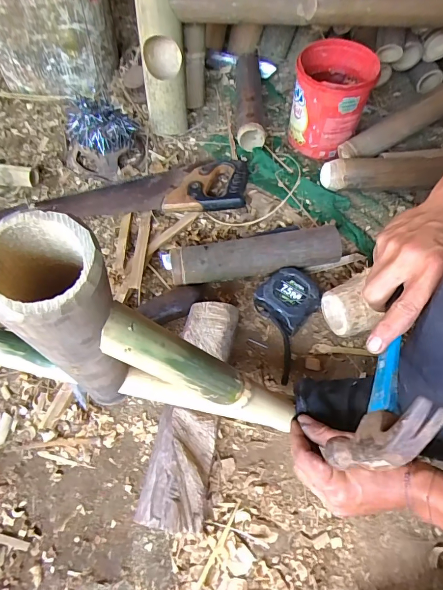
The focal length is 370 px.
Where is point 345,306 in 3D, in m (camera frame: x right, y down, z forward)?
(0.166, 0.015, 0.501)

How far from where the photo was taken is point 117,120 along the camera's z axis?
65.7cm

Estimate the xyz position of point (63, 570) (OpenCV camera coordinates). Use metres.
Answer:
(-0.171, 0.299, 0.404)

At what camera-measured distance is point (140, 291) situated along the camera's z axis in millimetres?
589

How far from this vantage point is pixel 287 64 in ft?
2.897

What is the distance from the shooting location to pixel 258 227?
643 mm

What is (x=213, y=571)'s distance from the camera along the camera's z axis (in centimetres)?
40.2

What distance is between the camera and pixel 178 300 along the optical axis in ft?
1.784

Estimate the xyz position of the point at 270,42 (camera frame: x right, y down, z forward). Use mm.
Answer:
(113, -578, 854)

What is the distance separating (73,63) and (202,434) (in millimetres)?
750

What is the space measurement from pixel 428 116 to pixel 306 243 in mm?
385

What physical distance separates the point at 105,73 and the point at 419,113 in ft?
2.100

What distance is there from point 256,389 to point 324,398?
117mm

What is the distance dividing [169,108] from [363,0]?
0.366m

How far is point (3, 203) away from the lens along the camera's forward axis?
67.6 centimetres

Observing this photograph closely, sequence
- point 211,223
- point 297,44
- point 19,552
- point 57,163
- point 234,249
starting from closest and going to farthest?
1. point 19,552
2. point 234,249
3. point 211,223
4. point 57,163
5. point 297,44

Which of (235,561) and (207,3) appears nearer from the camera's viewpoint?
(235,561)

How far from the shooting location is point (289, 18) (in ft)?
2.080

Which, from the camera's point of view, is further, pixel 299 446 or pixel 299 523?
pixel 299 523

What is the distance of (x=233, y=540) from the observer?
415 millimetres

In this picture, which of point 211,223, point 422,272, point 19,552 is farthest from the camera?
point 211,223

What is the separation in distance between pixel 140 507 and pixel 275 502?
156mm

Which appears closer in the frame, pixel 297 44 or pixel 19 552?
pixel 19 552
